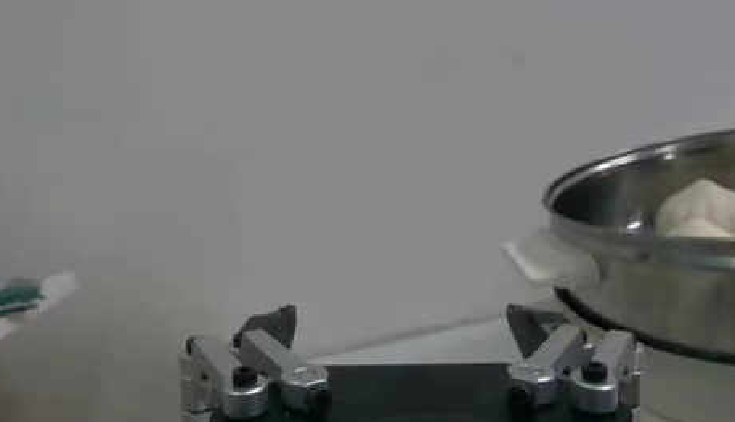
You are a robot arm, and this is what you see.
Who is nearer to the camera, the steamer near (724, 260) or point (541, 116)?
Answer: The steamer near (724, 260) is nearer the lens.
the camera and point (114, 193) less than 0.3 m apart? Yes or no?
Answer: no
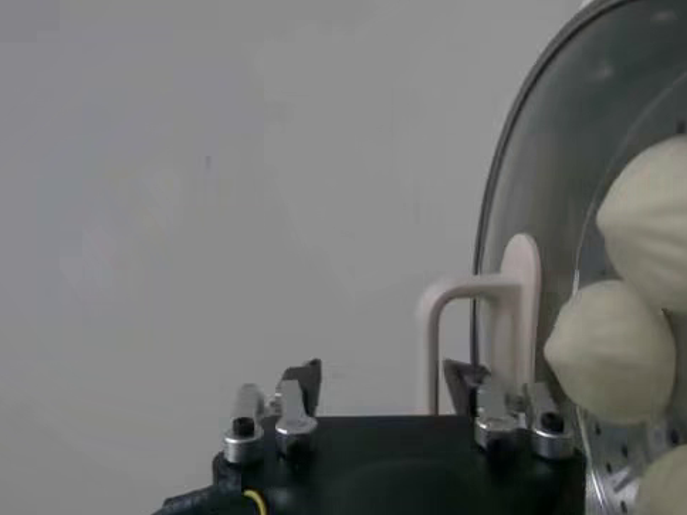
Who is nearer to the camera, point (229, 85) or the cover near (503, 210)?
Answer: The cover near (503, 210) is nearer the lens.
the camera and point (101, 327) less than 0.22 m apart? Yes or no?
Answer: no
